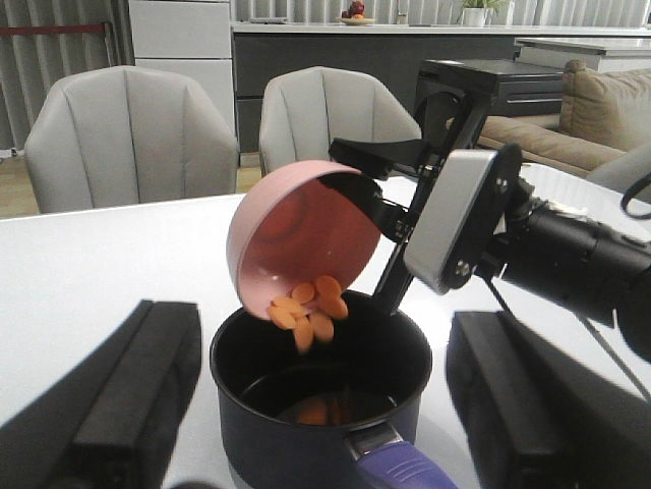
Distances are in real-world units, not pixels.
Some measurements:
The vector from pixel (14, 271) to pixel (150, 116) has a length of 0.66 metres.
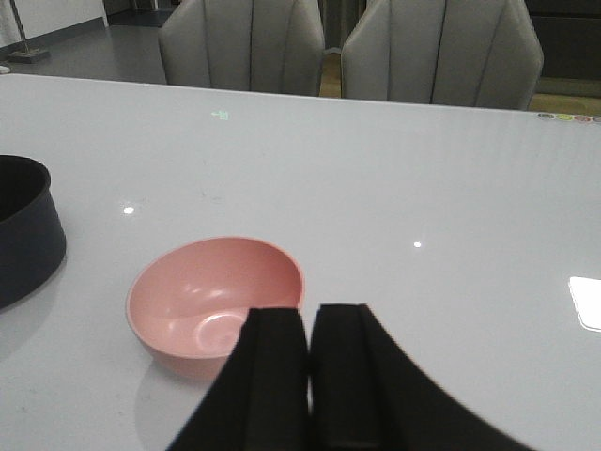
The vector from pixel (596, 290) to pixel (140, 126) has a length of 0.67 metres.
